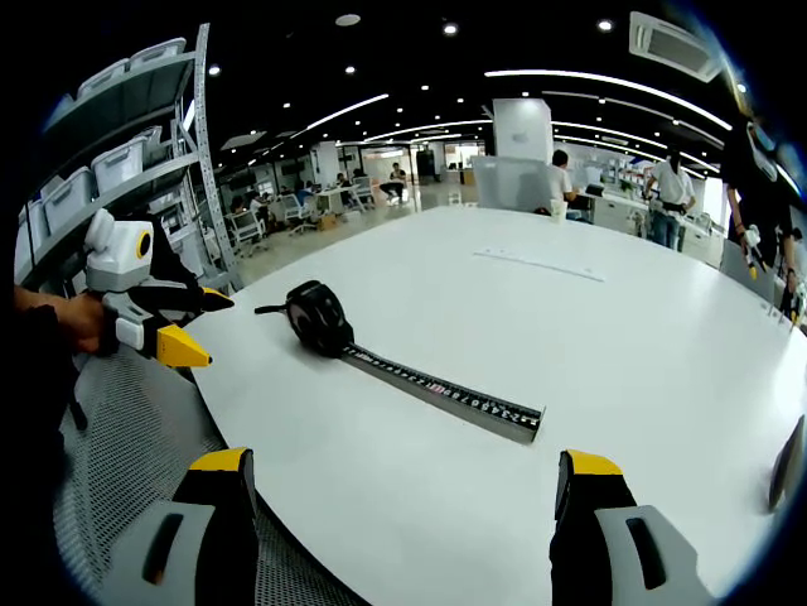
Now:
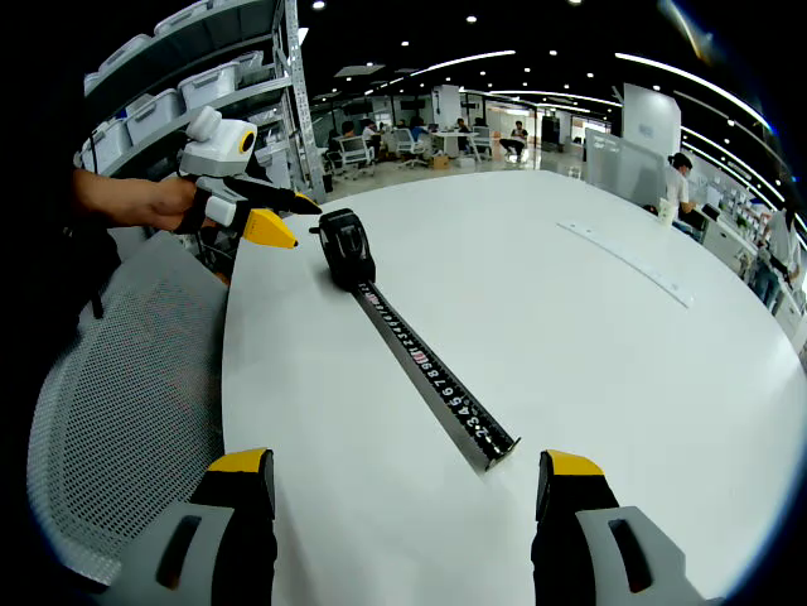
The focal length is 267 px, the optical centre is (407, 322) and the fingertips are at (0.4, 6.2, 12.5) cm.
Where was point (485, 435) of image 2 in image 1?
[520, 418]
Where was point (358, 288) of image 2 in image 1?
[344, 352]
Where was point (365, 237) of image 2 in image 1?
[339, 305]
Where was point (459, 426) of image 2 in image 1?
[496, 421]
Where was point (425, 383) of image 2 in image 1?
[452, 405]
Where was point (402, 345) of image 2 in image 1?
[416, 385]
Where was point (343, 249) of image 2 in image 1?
[325, 319]
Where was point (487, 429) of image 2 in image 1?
[518, 414]
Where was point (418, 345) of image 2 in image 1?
[429, 380]
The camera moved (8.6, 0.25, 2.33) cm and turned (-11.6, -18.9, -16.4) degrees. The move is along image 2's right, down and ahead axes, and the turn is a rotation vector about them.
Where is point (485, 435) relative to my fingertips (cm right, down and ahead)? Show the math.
Match in image 1: (520, 418)
Lens distortion: significant, but it mostly cancels in the depth
Corrected for the turn = (520, 418) rotated by (11.6, 18.9, 16.4) degrees = (599, 418)
Shift in x = 599 - 485 = 114 px
Pixels from centre = 599 - 407 = 192 px
Depth = (focal length · move right - pixels from centre · move ahead) / shift = (267 · 8.6 - 192 · 2.33) / 114 = (2296.2 - 447.36) / 114 = 1848.84 / 114 = 16.2 cm
Right of the camera ≈ 5.2 cm
Down from the camera ≈ 7.5 cm
From the fingertips = (right, down, depth) - fingertips = (5.2, 7.5, 16.2) - (0.4, 6.2, 12.5) = (4.8, 1.3, 3.7) cm
Is that point where the fingertips would close? no
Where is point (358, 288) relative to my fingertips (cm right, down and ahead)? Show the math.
Match in image 1: (344, 352)
Lens distortion: small
Corrected for the turn = (344, 352) rotated by (11.6, 18.9, 16.4) degrees = (434, 292)
Shift in x = 434 - 358 = 76 px
Pixels from centre = 434 - 407 = 27 px
Depth = (focal length · move right - pixels from centre · move ahead) / shift = (267 · 8.6 - 27 · 2.33) / 76 = (2296.2 - 62.91) / 76 = 2233.29 / 76 = 29.4 cm
Right of the camera = (x - centre x) · depth / focal length = (358 - 407) · 29.4 / 267 = -5.4 cm
Down from the camera = (y - centre y) · depth / focal length = (288 - 322) · 29.4 / 267 = -3.7 cm
From the fingertips = (right, down, depth) - fingertips = (-5.4, -3.7, 29.4) - (0.4, 6.2, 12.5) = (-5.8, -9.9, 16.9) cm
Is that point where the fingertips would close? no
